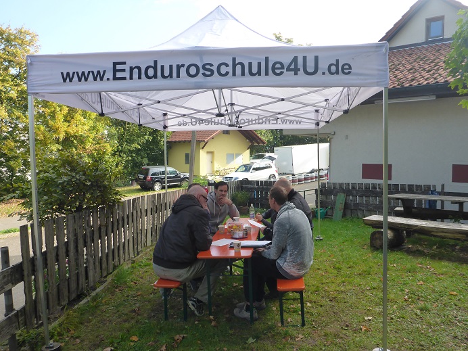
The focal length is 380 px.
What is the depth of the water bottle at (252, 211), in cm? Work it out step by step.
Edge pixels: (251, 203), (252, 219)
True span ≈ 22.5 cm
Span in pixels = √((252 − 251)² + (219 − 203)²) = 16 px
Distance from the camera = focal length × true span ÷ span in pixels = 380 × 22.5 ÷ 16 = 534.4 cm
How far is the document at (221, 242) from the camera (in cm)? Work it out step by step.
Edge pixels: (211, 245), (233, 239)
True span ≈ 23.8 cm
Span in pixels = √((233 − 211)² + (245 − 239)²) = 23 px
Distance from the camera = focal length × true span ÷ span in pixels = 380 × 23.8 ÷ 23 = 393.2 cm
